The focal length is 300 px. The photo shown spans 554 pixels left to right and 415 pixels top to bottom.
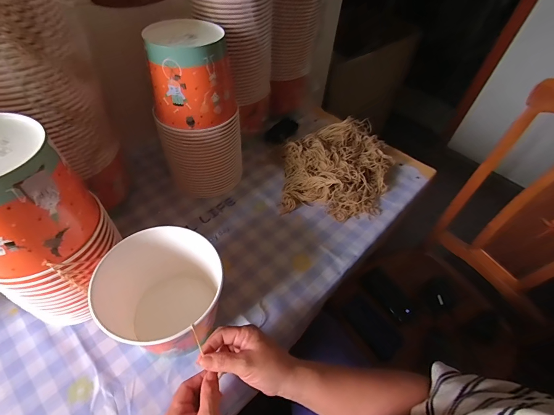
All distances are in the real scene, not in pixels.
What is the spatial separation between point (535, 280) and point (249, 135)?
86.9 centimetres

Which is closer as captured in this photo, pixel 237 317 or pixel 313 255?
pixel 237 317

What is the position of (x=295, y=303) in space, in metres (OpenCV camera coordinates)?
(0.032, 0.169, 0.517)

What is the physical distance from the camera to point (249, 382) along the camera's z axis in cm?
35.8

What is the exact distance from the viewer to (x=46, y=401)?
40.6 cm

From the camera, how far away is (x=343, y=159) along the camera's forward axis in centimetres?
70.1

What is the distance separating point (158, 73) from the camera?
475 millimetres

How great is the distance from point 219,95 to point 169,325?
39.3cm

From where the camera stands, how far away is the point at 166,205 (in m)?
0.647

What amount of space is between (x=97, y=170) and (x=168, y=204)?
169 mm

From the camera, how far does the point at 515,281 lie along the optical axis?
0.844m

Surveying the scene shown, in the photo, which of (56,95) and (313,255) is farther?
(313,255)

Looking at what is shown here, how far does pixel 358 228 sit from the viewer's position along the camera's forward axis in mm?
633

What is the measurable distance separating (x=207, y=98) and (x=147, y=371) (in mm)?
438

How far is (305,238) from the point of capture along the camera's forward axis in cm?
60.8

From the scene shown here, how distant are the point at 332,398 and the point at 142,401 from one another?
26.3 cm

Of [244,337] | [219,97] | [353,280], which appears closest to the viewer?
[244,337]

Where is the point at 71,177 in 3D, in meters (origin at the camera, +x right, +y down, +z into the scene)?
(-0.256, -0.037, 0.368)

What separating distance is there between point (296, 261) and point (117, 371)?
0.335 meters

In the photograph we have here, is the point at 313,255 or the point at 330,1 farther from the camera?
the point at 330,1

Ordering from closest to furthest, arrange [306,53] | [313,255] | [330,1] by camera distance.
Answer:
[313,255], [306,53], [330,1]

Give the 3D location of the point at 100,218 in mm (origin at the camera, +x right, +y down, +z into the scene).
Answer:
(-262, 16, 440)

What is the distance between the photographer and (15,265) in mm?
346
